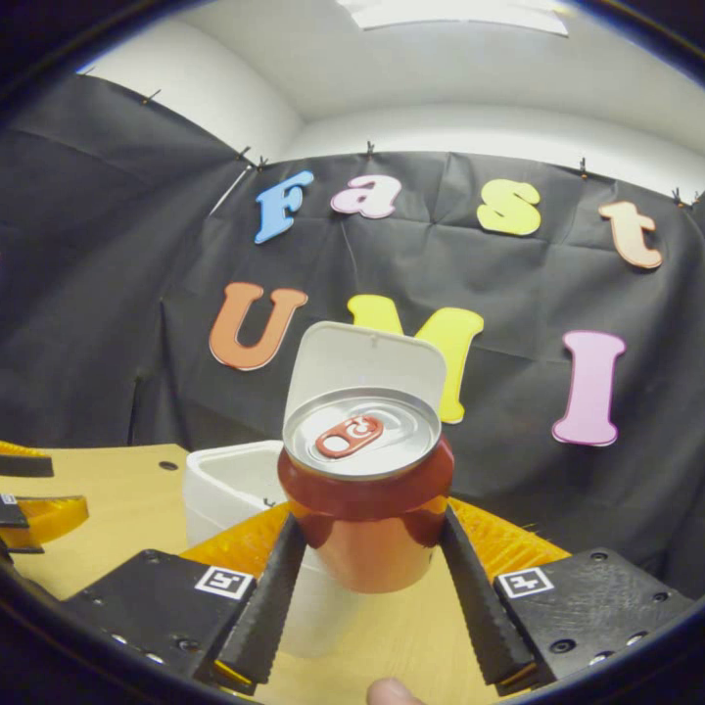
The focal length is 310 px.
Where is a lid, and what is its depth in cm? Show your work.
Pixel: (350, 355)
Edges: (293, 370), (446, 368)
Span in the image = sqrt((446 - 293)^2 + (370 - 368)^2) = 153 px
True span: about 19.7 cm
Depth = focal length * true span / span in the image = 310 * 19.7 / 153 = 39.9 cm
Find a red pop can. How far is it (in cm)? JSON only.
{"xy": [367, 453], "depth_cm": 9.3}
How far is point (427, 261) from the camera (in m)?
0.810
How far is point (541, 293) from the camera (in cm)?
70.4
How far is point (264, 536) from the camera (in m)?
0.099
